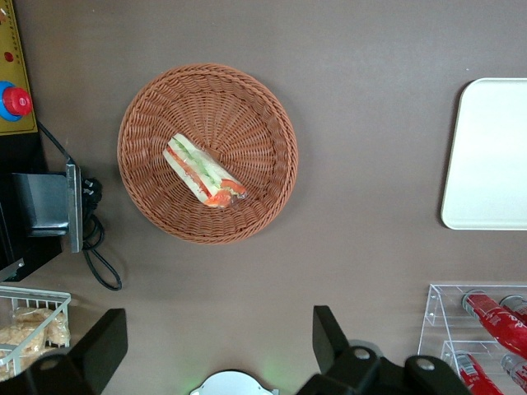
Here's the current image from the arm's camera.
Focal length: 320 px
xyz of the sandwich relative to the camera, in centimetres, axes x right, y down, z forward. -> (-9.4, -4.4, 47.4)
